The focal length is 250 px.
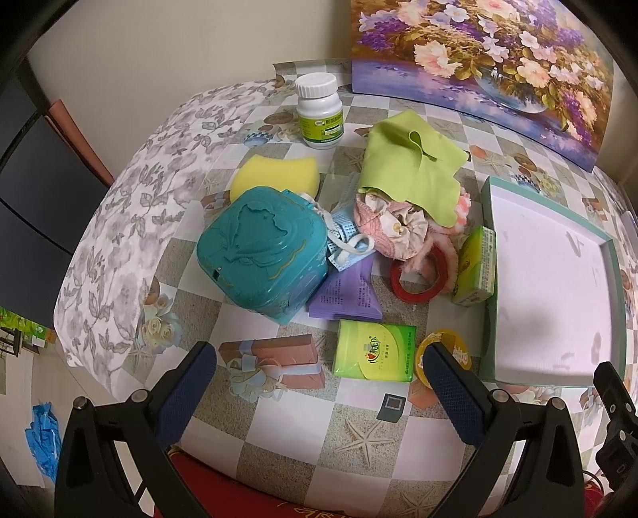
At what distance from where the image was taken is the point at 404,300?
198 mm

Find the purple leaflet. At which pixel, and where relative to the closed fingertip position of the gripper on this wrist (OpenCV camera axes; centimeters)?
(346,295), offset (2.2, -1.8, 5.8)

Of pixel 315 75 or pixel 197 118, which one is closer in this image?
pixel 315 75

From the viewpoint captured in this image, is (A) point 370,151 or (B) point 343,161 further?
(B) point 343,161

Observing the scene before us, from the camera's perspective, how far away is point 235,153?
31.7cm

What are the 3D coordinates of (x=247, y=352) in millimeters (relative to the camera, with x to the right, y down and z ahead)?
(-63, 70, 203)

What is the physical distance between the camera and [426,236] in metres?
0.183

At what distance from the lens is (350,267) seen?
18.5 cm

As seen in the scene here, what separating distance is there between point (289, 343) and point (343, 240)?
0.323 ft

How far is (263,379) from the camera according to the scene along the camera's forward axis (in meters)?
0.195

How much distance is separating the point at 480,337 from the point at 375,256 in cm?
12.6

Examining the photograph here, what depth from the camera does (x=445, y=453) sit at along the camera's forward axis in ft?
0.484

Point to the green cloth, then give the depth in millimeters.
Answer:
[411,167], 154 millimeters

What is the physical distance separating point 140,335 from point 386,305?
27.4cm

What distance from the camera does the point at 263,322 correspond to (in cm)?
21.4

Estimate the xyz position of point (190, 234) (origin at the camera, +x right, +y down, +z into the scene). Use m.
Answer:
(-0.157, -0.048, 0.270)

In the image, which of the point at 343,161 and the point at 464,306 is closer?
the point at 464,306

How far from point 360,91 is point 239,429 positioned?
491mm

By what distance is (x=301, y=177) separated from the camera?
9.31 inches

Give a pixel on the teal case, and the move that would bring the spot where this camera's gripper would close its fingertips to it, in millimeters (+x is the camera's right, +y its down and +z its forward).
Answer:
(261,251), offset (-33, -48, 11)
